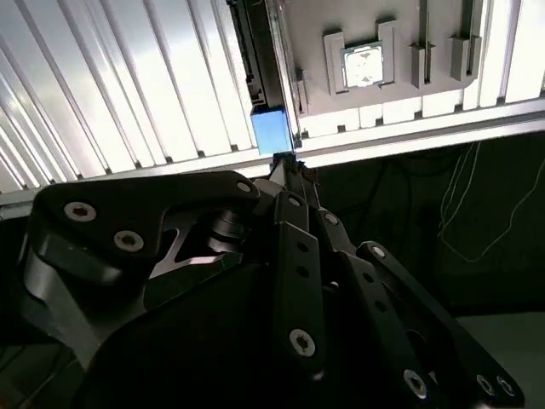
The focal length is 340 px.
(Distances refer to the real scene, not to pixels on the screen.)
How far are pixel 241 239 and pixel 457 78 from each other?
0.293m

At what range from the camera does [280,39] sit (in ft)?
0.600

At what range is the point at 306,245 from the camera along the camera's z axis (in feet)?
0.319

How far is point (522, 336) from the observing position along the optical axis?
1.600 meters

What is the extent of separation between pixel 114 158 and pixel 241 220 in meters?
0.340

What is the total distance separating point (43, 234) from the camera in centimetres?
6.7

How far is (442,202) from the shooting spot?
1362 millimetres

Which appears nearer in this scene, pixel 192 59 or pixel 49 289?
pixel 49 289

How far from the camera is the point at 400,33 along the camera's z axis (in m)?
0.302

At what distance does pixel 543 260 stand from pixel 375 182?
3.009ft

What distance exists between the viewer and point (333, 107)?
343 mm

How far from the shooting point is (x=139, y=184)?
0.089 meters

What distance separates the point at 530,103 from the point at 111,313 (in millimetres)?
416

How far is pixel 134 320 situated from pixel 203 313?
14 mm

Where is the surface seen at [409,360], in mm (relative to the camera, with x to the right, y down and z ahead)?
(30, 34, 72)

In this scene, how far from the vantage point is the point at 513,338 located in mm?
1604

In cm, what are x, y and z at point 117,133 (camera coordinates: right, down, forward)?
(-17.4, -7.9, 37.9)

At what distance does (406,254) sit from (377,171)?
1.482 feet

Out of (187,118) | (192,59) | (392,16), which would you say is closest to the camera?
(392,16)

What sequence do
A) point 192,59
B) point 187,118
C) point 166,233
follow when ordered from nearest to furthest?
point 166,233, point 192,59, point 187,118

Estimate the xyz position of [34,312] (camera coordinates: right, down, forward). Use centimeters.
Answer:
(-5.6, 2.6, 7.8)

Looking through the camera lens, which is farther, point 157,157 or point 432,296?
point 157,157

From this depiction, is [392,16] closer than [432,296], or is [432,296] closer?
[432,296]
